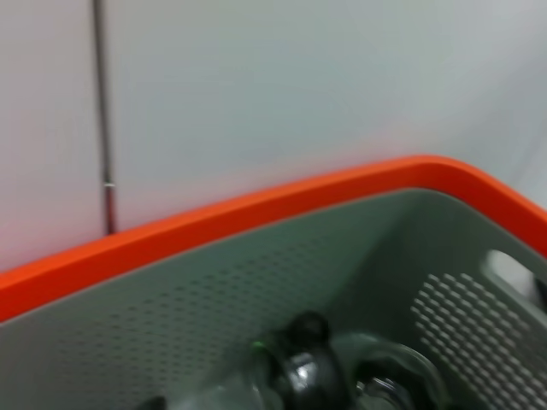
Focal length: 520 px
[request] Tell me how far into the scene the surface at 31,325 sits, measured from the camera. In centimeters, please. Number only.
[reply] 26.7
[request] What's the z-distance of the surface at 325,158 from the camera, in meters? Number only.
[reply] 0.330
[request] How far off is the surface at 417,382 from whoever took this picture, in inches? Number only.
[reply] 16.1
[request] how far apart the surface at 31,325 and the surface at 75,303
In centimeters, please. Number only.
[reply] 2.3
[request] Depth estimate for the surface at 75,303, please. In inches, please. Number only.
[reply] 10.8
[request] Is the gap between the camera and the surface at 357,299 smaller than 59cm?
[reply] Yes
